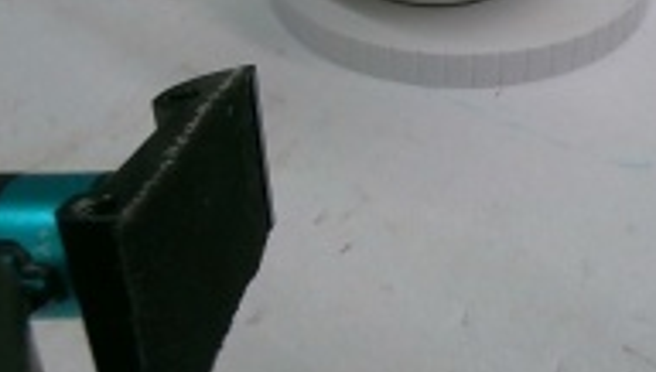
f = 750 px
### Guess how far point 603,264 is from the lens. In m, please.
0.204 metres.

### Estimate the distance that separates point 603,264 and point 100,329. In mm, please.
160 millimetres.

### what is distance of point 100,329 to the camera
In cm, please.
8.0 centimetres.

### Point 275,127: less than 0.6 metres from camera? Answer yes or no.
Yes.

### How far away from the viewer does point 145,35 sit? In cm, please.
31.4 centimetres.

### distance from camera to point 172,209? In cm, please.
8.6 centimetres.

